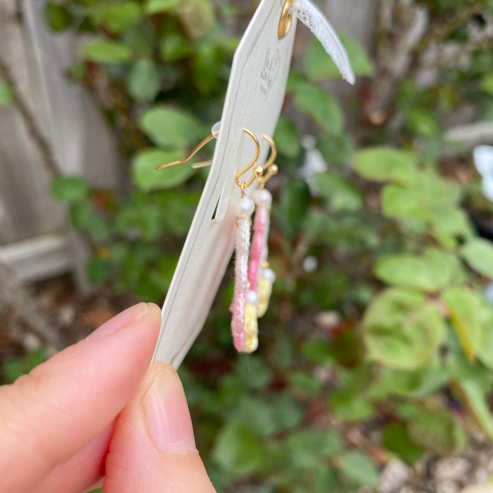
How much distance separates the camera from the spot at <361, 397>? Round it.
34 cm
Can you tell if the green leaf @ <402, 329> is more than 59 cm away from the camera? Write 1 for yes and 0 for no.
0
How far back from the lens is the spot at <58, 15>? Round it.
33 cm
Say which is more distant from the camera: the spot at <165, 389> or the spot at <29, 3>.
the spot at <29, 3>
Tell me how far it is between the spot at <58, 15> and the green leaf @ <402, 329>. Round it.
26 cm
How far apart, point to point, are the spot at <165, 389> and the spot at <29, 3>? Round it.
29 cm
